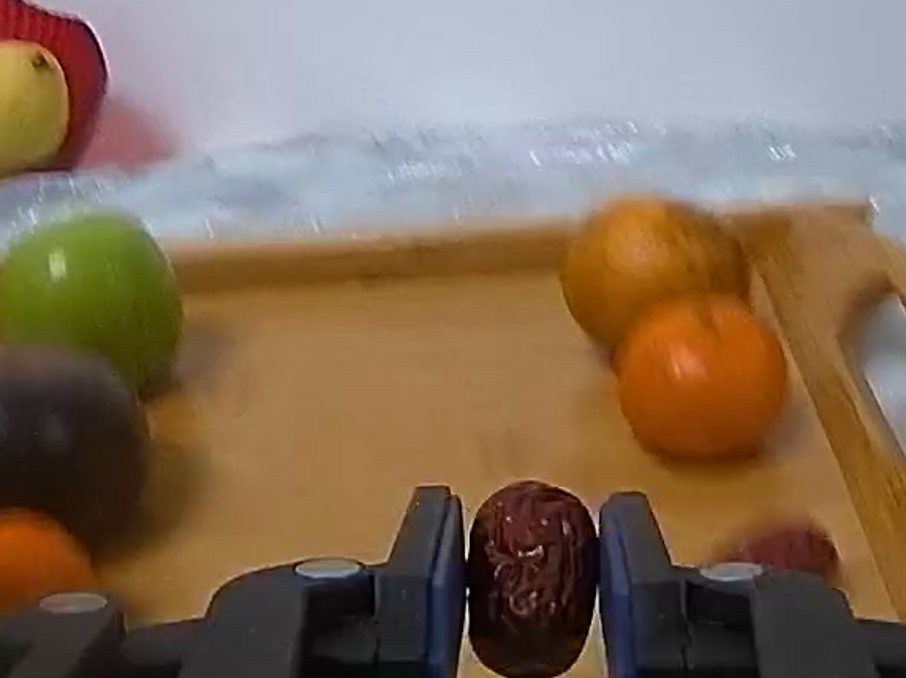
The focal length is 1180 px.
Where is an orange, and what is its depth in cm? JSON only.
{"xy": [699, 367], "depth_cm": 27.8}
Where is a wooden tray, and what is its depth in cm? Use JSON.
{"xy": [339, 373], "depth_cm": 35.1}
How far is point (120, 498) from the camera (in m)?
0.26
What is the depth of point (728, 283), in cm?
31.6
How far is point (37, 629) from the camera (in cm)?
8.3
